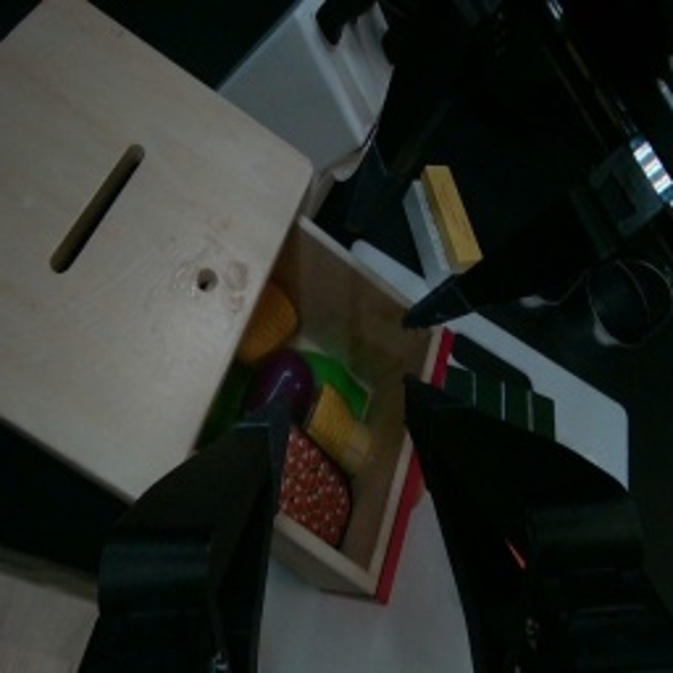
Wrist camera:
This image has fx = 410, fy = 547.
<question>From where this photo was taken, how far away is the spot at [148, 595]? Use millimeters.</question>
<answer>69 millimeters</answer>
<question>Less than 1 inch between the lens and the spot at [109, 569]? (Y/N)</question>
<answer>N</answer>
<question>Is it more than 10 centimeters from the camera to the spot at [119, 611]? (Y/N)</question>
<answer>N</answer>
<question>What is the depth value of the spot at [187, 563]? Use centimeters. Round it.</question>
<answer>7 centimeters</answer>
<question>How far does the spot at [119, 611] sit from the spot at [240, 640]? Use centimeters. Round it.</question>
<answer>4 centimeters</answer>
